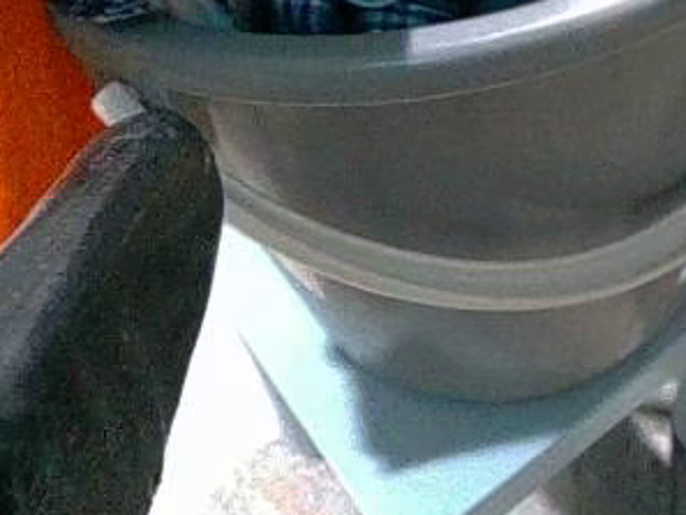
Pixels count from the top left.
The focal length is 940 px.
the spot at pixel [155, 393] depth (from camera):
3.4 in
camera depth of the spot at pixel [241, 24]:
10.6 in
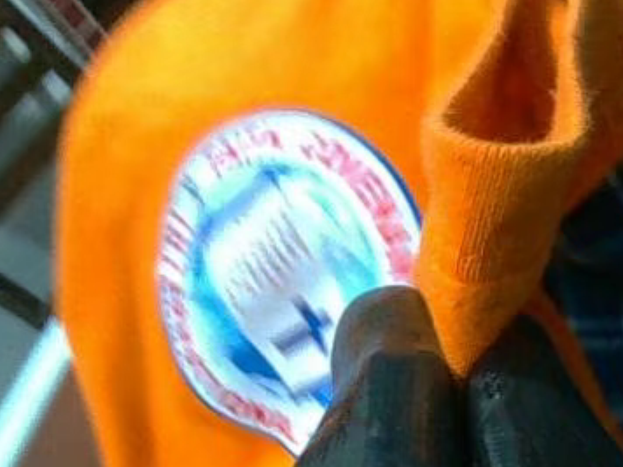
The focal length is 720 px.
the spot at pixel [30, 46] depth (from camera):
44.0 in
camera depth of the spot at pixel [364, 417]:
2.5 in
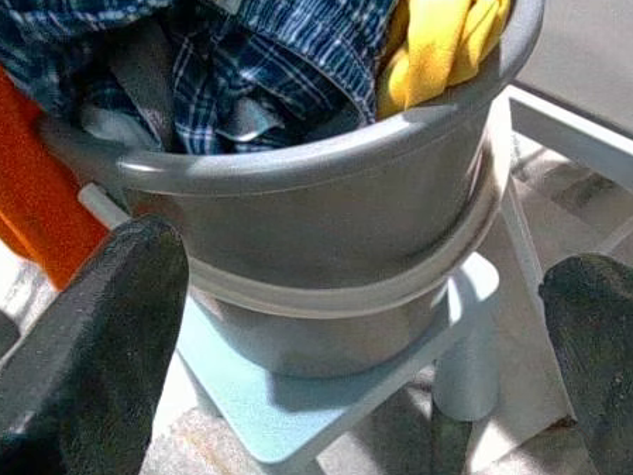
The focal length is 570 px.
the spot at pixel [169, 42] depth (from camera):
11.1 in
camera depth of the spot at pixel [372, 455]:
30.6 in
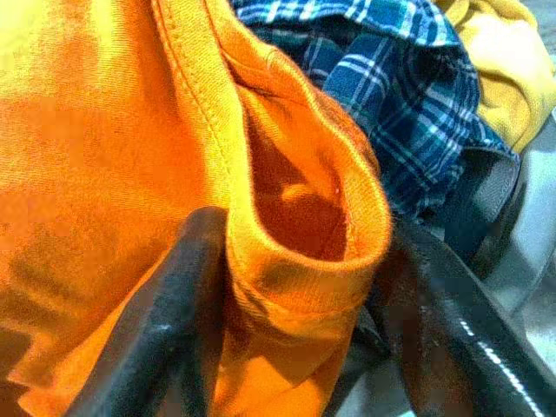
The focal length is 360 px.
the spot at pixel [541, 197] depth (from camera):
6.0 in
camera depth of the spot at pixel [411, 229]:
3.1 in
